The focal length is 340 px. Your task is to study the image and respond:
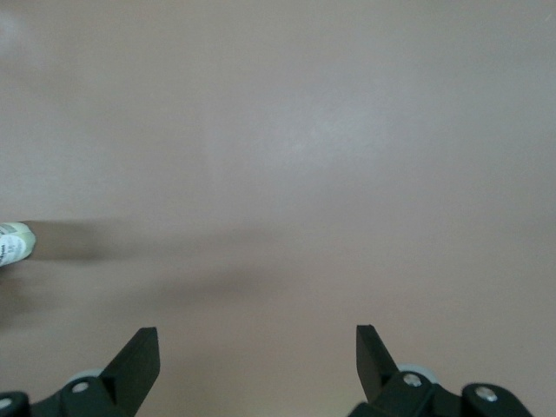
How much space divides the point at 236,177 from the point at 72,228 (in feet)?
1.07

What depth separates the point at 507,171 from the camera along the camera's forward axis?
24.80 inches

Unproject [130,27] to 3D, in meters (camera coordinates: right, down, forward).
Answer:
(-0.265, -0.324, 0.591)

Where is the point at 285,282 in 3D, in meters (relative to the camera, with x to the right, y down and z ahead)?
(0.010, 0.141, 0.651)

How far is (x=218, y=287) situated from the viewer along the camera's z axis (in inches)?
25.58

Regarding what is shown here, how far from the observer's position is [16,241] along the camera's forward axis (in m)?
0.58

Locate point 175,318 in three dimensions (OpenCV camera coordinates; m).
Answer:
(-0.206, 0.213, 0.657)

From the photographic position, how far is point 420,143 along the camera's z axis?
622 millimetres

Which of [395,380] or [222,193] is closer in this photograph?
[395,380]

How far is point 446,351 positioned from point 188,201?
0.59 m

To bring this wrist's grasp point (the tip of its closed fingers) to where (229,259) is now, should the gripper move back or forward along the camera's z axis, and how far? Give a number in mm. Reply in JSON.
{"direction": "forward", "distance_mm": 479}

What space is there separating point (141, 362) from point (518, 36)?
0.77 meters

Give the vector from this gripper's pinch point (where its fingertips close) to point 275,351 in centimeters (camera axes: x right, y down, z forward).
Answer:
(0.2, 22.2, 50.3)

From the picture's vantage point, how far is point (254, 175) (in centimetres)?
62.5

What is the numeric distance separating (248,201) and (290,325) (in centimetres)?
25.9

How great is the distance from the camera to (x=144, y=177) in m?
0.62

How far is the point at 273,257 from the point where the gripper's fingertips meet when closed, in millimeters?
481

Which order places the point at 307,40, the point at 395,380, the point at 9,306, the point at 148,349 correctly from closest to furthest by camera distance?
the point at 395,380, the point at 148,349, the point at 307,40, the point at 9,306

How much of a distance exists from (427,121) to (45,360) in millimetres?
874

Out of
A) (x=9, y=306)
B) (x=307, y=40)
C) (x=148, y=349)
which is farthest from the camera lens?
(x=9, y=306)

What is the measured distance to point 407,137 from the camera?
24.43 inches

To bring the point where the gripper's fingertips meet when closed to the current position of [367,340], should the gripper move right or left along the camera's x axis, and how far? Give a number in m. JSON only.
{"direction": "right", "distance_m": 0.047}

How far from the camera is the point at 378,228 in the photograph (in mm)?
640

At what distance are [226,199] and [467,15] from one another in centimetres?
54.8

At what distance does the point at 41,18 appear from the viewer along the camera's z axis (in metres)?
0.59

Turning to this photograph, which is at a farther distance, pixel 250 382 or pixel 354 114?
pixel 250 382
